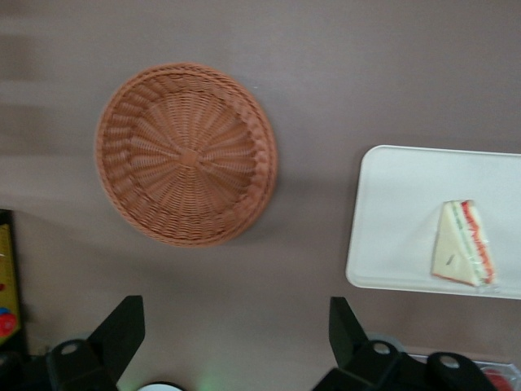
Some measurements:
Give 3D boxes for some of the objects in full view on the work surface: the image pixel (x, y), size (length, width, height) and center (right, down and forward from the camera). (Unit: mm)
round wicker basket: [186, 154], [281, 281, 61], [-118, -60, 525] mm

